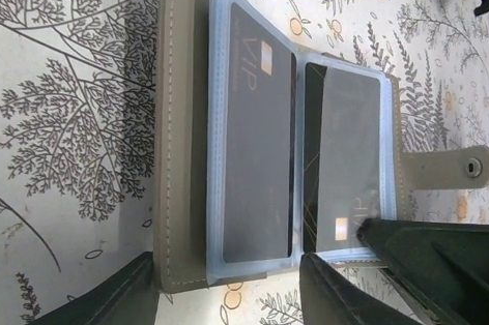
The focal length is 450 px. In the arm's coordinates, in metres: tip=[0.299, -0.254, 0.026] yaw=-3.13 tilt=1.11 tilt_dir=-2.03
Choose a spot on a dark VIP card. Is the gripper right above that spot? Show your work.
Dark VIP card: pixel (261, 99)
Spot straight below the gripper: (231, 261)
Gap right in the picture ≈ 0.017 m
Gap up in the picture ≈ 0.059 m
Picture right, in the arm's axes = (cos(yaw), sin(yaw)) = (cos(-3.13), sin(-3.13)) = (-1.000, -0.012)
Picture up, in the arm's axes = (-sin(yaw), cos(yaw)) = (0.012, -1.000)
Move = gap right · picture right + gap up · picture up = 0.017 · (-1.000, -0.012) + 0.059 · (0.012, -1.000) = (-0.016, -0.059) m
Target = tip + move = (0.299, -0.254) + (-0.016, -0.059) = (0.283, -0.313) m
Length of the move = √((-0.016)² + (-0.059)²) = 0.061 m
Lined up (within 0.02 m)? 0.061 ≥ 0.02, so no
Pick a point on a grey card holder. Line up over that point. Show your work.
Grey card holder: pixel (181, 74)
Spot straight below the gripper: (231, 261)
Gap right in the picture ≈ -0.018 m
Gap up in the picture ≈ 0.060 m
Picture right, in the arm's axes = (cos(yaw), sin(yaw)) = (cos(-3.13), sin(-3.13)) = (-1.000, -0.012)
Picture up, in the arm's axes = (-sin(yaw), cos(yaw)) = (0.012, -1.000)
Move = gap right · picture right + gap up · picture up = -0.018 · (-1.000, -0.012) + 0.060 · (0.012, -1.000) = (0.019, -0.060) m
Target = tip + move = (0.299, -0.254) + (0.019, -0.060) = (0.318, -0.314) m
Length of the move = √(0.019² + (-0.060)²) = 0.063 m
Lined up to begin with (within 0.02 m)? 0.063 ≥ 0.02, so no
